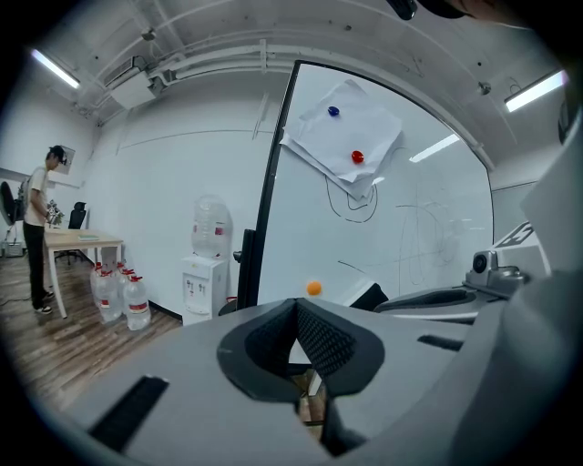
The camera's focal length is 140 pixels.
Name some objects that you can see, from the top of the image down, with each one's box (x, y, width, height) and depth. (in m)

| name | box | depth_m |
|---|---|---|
| white paper sheet | [285, 79, 117, 104] | 0.273 |
| white paper sheet | [281, 134, 94, 66] | 0.269 |
| red round magnet | [352, 150, 12, 14] | 0.266 |
| clear plastic water bottle | [191, 195, 40, 63] | 0.985 |
| white water dispenser | [181, 255, 47, 70] | 0.895 |
| orange round magnet | [306, 281, 16, 15] | 0.258 |

